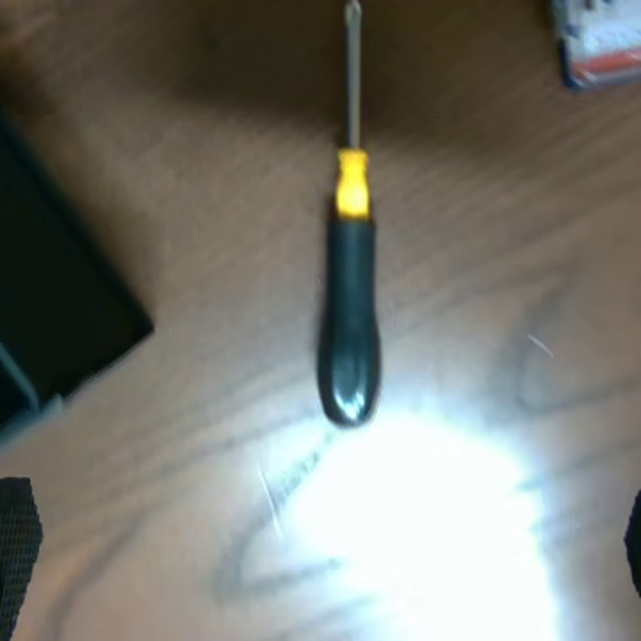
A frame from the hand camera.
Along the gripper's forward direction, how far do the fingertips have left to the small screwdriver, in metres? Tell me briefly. Still 0.113 m.
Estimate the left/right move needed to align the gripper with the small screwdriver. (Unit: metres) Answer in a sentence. It comes to 0.015 m to the right.
